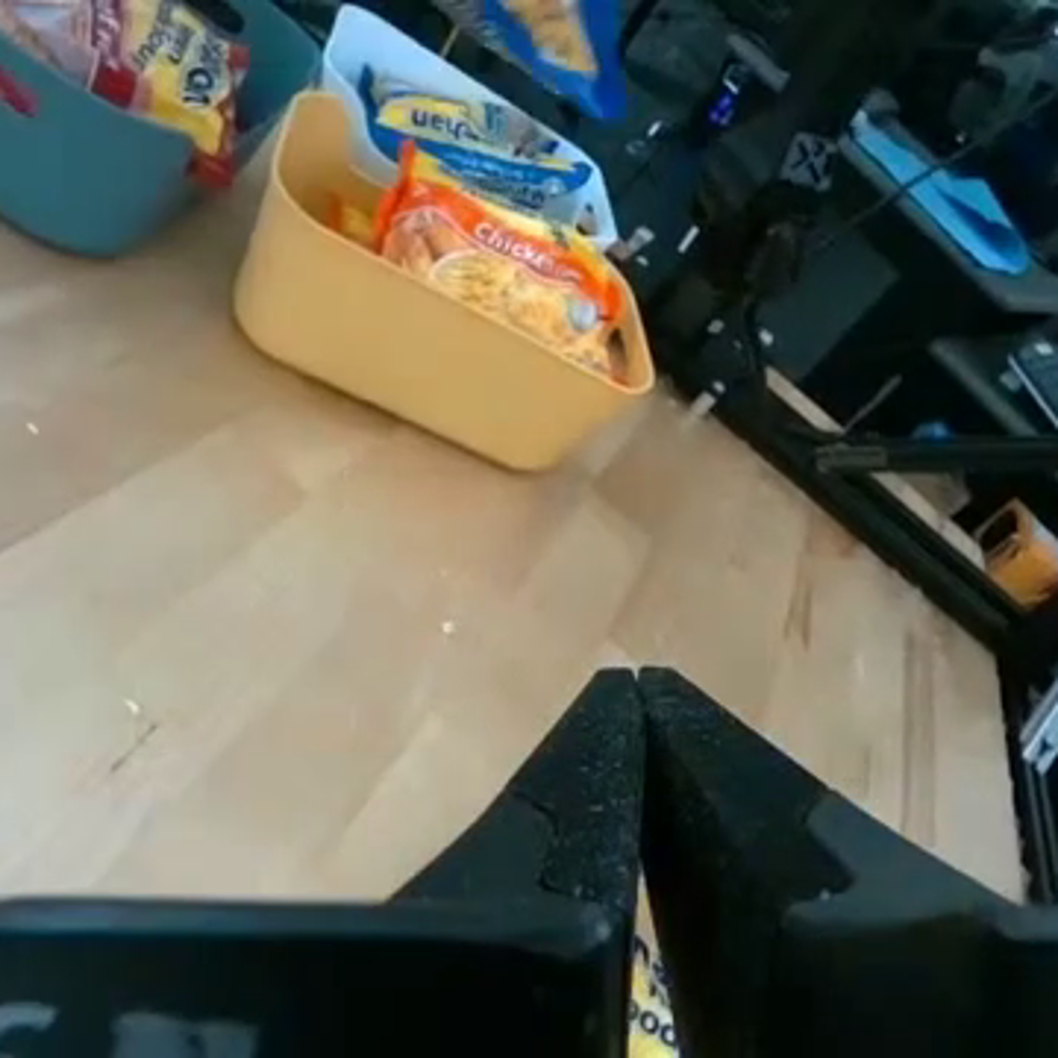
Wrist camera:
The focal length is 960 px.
so where's the orange chicken noodle pack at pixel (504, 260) relative to the camera? x, y, z please, in meters, axes x right, y down, z forward.
=> -0.018, -0.135, 0.462
